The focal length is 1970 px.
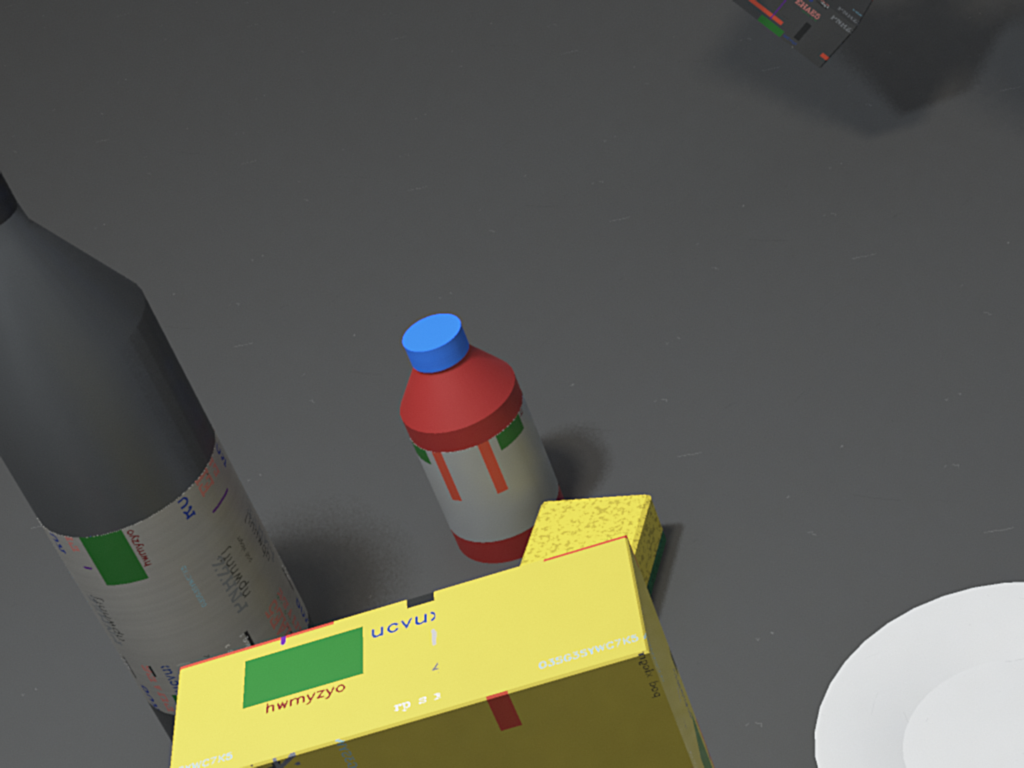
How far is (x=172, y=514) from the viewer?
0.864m

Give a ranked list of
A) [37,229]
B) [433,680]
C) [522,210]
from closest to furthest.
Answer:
1. [433,680]
2. [37,229]
3. [522,210]

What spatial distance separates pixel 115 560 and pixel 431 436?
173mm

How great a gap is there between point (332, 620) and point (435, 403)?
0.136 metres

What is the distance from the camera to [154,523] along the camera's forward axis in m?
0.861

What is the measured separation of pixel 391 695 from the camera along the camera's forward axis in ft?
2.103

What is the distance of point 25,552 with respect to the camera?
115.2 centimetres

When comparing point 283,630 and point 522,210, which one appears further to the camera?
point 522,210

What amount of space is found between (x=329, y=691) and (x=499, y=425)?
32.7 centimetres

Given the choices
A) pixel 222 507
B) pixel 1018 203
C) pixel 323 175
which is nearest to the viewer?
pixel 222 507

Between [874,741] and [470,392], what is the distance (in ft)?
0.860

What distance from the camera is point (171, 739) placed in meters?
0.957

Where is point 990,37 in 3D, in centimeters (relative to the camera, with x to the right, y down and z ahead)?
(30.9, -22.4, 127.2)

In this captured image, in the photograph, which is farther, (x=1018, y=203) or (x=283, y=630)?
(x=1018, y=203)

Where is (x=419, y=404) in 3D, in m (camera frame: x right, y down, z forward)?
(-0.045, 0.010, 0.964)

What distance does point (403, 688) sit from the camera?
64.2 cm

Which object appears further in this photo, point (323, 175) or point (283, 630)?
point (323, 175)

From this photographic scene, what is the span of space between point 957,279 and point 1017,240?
0.142 ft

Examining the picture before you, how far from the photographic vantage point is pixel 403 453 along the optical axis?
3.644 ft

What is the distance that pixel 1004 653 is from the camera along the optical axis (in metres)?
0.844

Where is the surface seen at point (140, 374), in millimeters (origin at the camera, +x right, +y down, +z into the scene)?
(-158, -4, 837)

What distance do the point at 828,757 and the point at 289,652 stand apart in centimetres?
25.8

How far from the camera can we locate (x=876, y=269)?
1107mm
